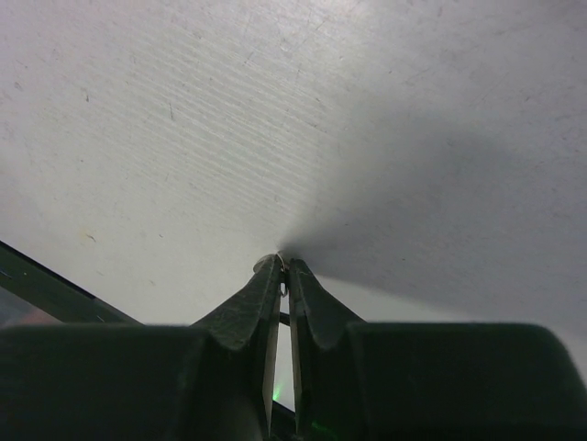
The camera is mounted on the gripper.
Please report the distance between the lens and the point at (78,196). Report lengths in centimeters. I'd estimate 19.0 cm.
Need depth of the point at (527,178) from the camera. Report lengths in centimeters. Estimated at 8.8 cm.
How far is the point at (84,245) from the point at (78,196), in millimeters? Around 58 mm, point to point.
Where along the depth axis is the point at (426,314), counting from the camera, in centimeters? The point at (426,314) sits about 14.1 cm away.
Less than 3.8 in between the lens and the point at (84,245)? Nope.
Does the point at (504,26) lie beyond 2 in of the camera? Yep.
